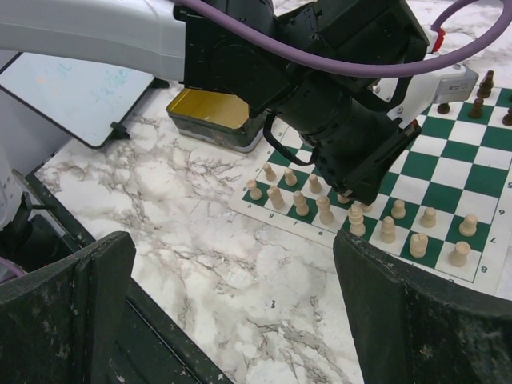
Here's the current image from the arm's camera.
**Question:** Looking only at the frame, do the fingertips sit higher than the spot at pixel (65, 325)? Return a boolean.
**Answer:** true

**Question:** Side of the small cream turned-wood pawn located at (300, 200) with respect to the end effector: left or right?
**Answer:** right

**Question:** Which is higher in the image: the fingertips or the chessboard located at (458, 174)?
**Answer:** the chessboard located at (458, 174)

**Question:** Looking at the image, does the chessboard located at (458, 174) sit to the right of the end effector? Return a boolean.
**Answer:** true

